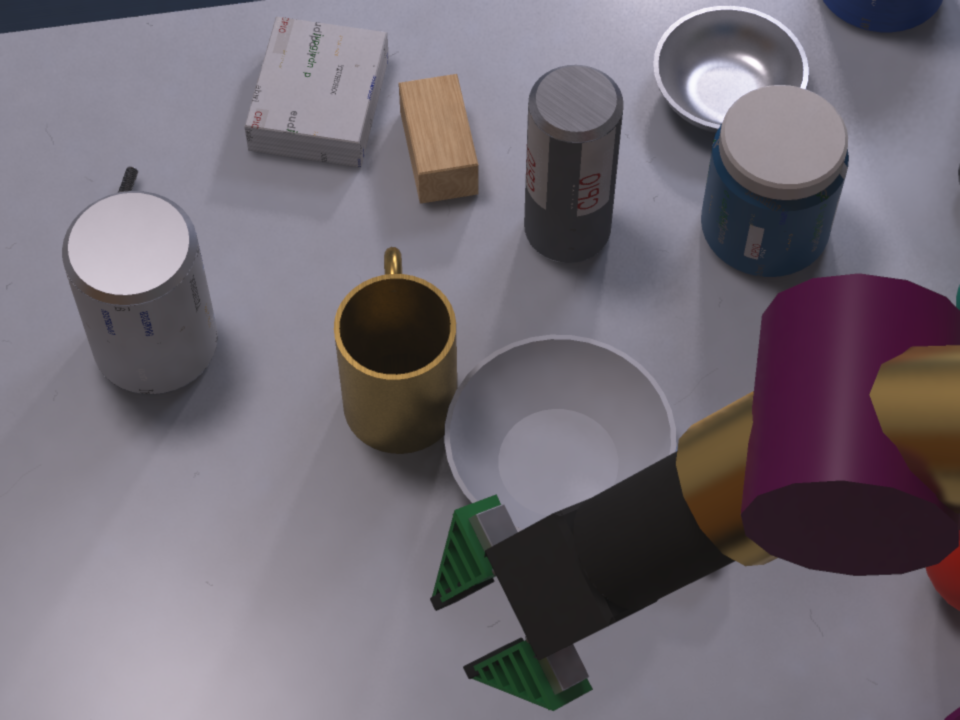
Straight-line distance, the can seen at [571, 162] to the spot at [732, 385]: 168 mm.
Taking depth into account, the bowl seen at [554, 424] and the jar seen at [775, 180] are 188 mm apart.
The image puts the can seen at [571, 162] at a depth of 1166 mm.
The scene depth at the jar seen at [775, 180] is 1175 mm.
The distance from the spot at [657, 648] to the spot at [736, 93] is 377 mm.
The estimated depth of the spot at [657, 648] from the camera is 1142 mm.
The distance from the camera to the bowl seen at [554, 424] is 1205 mm.
